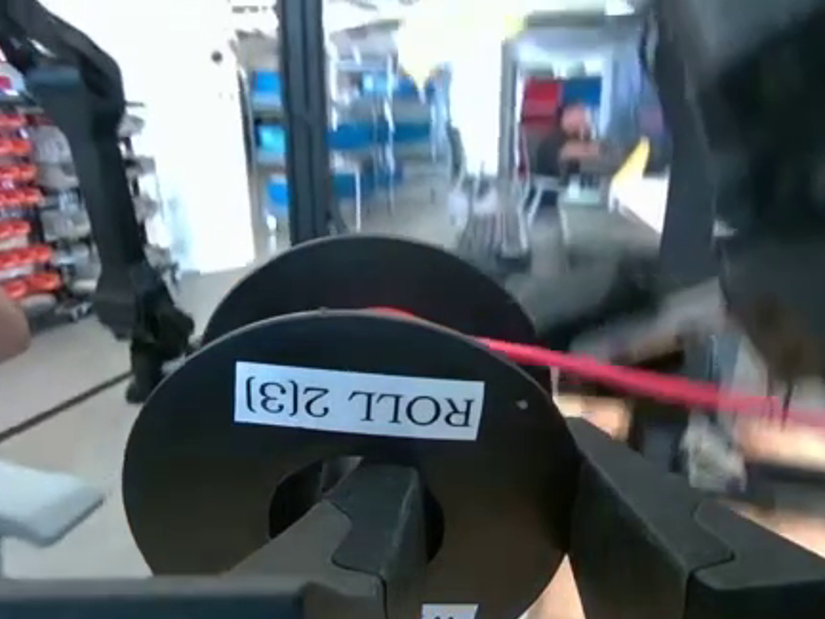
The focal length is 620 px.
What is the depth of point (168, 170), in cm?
388.6
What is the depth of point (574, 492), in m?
0.093
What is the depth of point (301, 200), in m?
0.619
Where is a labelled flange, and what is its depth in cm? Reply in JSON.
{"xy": [488, 450], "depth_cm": 8.8}
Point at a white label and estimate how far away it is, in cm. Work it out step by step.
Position in the image: (288, 397)
Edges: (236, 392), (481, 413)
Span in pixels = sqrt((481 - 236)^2 + (413 - 392)^2) = 246 px
Real span: about 3.4 cm
Distance = focal length * real span / span in pixels = 620 * 3.4 / 246 = 8.6 cm
